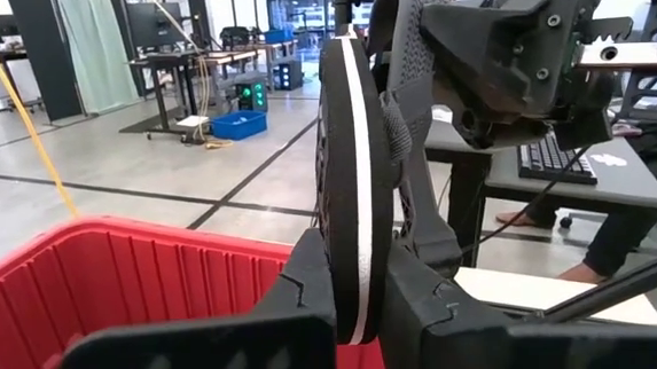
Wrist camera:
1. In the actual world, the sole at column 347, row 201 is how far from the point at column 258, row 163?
Around 351cm
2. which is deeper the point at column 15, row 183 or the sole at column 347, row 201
The point at column 15, row 183
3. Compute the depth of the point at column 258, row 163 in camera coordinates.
Around 351cm
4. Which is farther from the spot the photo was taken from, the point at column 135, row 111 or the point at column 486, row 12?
The point at column 135, row 111
